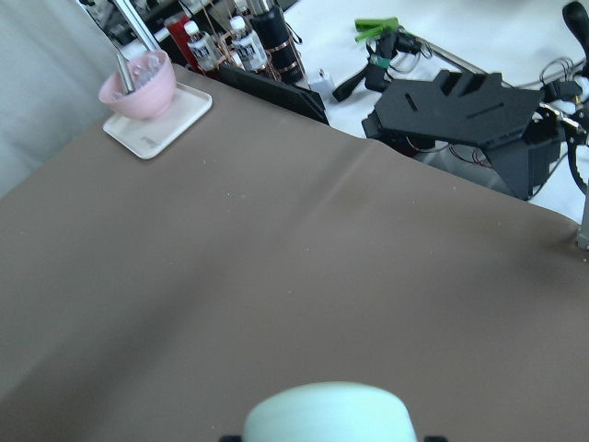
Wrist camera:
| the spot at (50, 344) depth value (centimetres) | 70.2 |
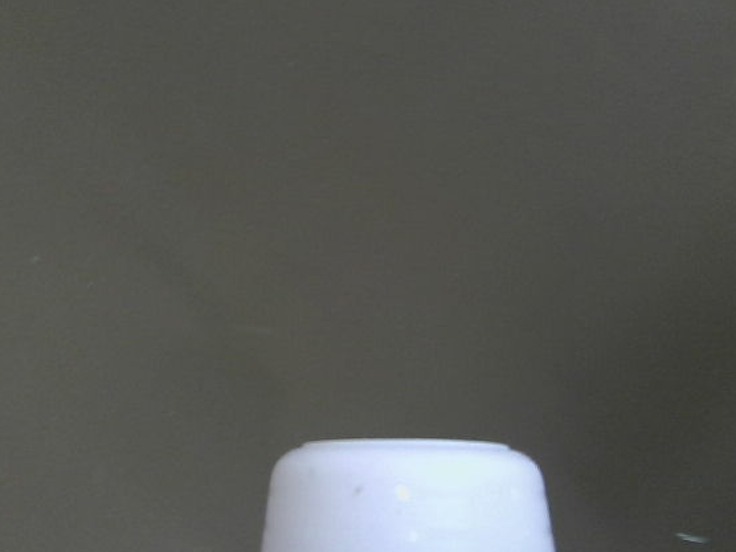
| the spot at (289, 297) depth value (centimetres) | 20.8 |
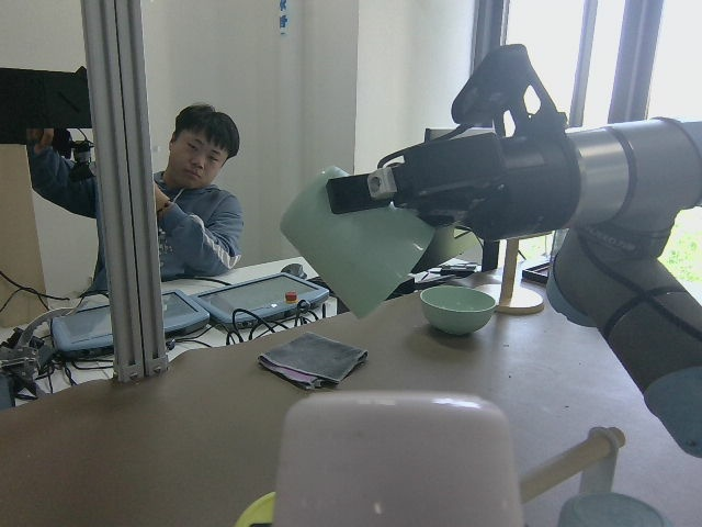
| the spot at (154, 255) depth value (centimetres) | 68.0 |
